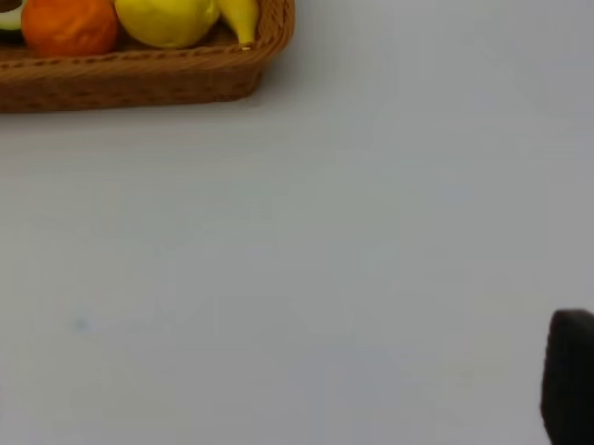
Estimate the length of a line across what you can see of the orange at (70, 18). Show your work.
True size ~ 7.4 cm
Opposite edges: (21, 18), (117, 18)
Size in pixels = 117 - 21 = 96 px
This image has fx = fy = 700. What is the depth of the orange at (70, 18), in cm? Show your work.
Distance = focal length * true size / size in pixels = 700 * 7.4 / 96 = 54.0 cm
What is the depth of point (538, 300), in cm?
41.4
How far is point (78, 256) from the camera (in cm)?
46.5
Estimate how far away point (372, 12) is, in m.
0.620
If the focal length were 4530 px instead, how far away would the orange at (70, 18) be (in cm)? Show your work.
Distance = focal length * true size / size in pixels = 4530 * 7.4 / 96 = 349.2 cm
